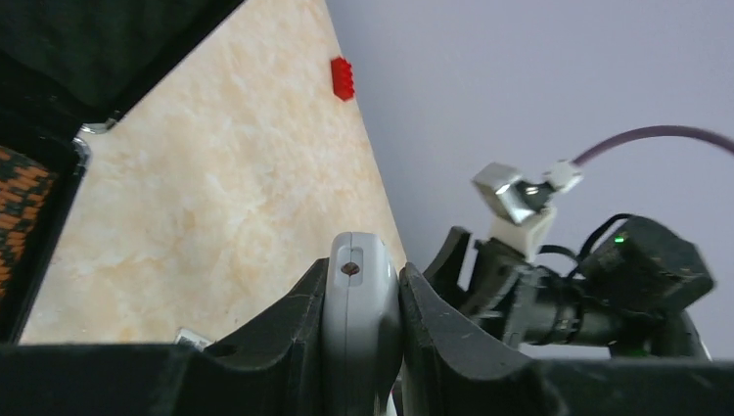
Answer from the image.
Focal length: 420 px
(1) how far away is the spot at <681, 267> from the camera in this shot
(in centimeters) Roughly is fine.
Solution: The depth is 29 cm.
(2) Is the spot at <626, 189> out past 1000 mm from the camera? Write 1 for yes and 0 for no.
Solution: 0
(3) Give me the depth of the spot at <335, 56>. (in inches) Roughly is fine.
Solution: 28 in.
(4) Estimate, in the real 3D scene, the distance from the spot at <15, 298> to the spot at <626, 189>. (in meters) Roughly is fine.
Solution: 0.74 m or so.
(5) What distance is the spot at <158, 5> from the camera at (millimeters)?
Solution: 252 mm, roughly.
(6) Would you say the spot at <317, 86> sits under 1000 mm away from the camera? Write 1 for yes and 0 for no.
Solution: 1
